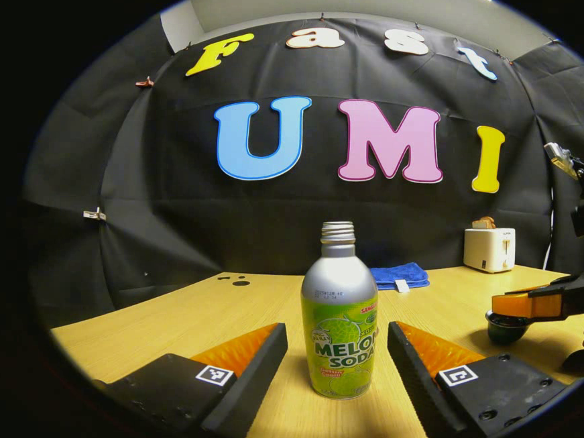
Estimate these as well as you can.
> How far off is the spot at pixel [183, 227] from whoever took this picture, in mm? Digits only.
675
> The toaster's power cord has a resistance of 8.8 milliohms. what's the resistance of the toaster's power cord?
It's 8.8 milliohms.
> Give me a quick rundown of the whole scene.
A fisheye view of a light wood table, with a metal drink bottle with a green label standing between two black and orange gripper fingers. Behind it are a blue cloth and a white toaster with bread in it, and part of another black and orange device shows at the right edge. A black sheet hangs at the back with colourful letters spelling Fast UMI.
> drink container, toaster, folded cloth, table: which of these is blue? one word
Cloth
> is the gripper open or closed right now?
The gripper is open, with its two fingers spread apart.
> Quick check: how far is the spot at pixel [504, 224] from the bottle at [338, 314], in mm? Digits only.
888
